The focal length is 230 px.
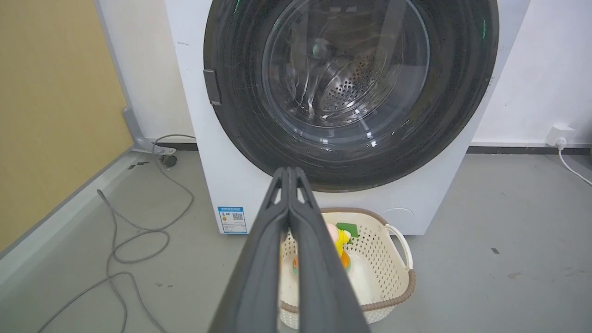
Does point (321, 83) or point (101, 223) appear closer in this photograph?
point (321, 83)

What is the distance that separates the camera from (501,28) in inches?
14.58

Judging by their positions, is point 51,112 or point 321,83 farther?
point 51,112

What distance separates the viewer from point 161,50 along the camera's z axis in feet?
2.92

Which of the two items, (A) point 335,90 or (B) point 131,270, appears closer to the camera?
(A) point 335,90

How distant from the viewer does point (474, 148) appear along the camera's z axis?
1.08 m

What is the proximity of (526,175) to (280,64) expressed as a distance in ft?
3.92

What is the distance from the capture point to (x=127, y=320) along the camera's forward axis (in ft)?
1.67

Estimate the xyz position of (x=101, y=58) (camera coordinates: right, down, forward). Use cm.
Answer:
(-73.9, -39.5, 83.4)

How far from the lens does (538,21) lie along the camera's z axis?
786mm

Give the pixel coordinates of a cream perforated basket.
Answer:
(397, 268)

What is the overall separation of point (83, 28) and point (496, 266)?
5.005 ft

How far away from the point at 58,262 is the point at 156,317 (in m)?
0.39

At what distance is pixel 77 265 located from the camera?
2.045 ft

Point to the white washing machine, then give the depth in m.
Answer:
(203,152), 0.520 m

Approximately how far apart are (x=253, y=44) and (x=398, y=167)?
383 mm

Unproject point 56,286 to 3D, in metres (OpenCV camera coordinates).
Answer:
(-0.642, 0.340, 0.566)

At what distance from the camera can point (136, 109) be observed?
103.0cm

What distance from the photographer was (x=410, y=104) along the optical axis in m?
0.46
